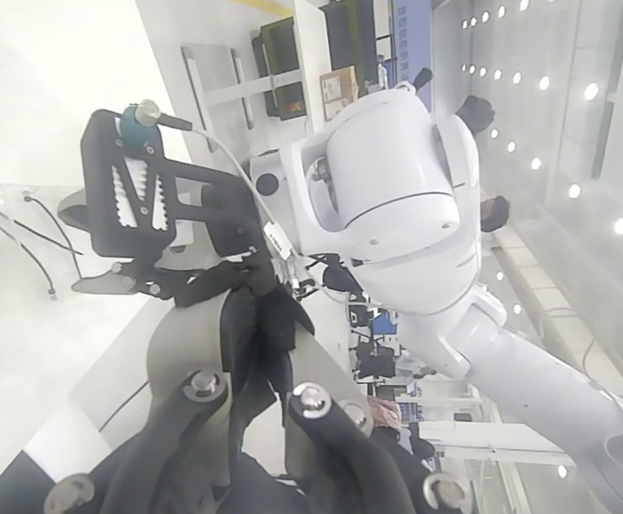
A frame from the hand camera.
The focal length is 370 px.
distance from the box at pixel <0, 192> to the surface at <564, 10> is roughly 23 feet
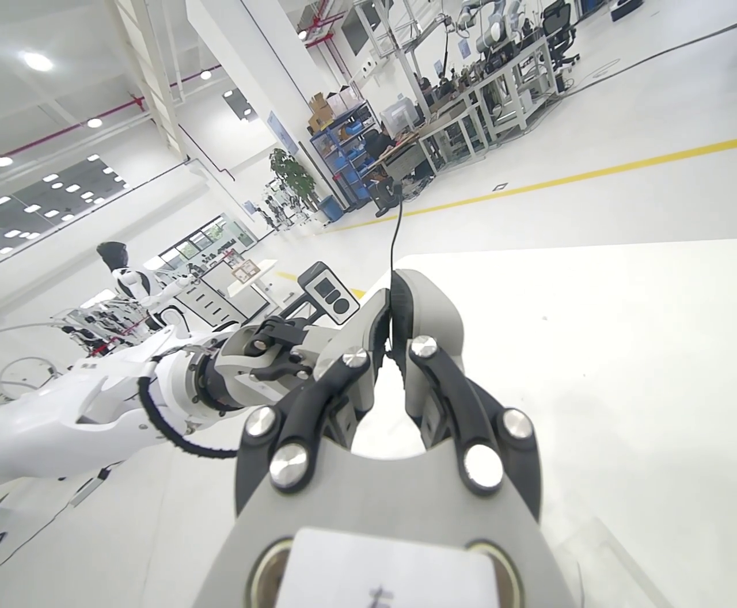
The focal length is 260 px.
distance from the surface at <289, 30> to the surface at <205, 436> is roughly 19 feet
